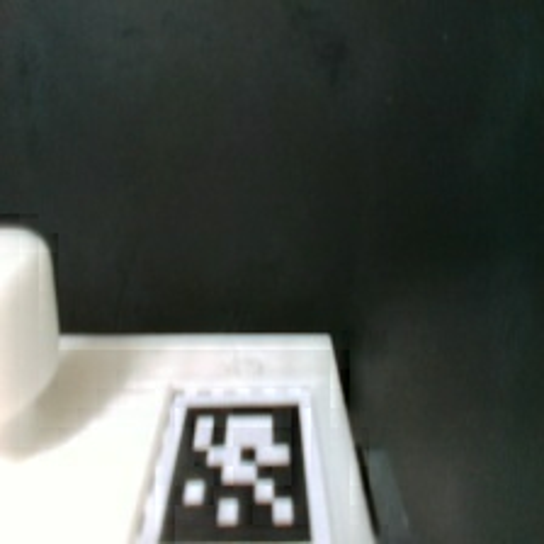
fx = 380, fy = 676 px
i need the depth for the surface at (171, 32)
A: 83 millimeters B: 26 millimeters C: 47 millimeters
A
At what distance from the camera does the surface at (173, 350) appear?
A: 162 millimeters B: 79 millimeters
B
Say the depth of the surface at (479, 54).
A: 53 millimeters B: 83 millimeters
B
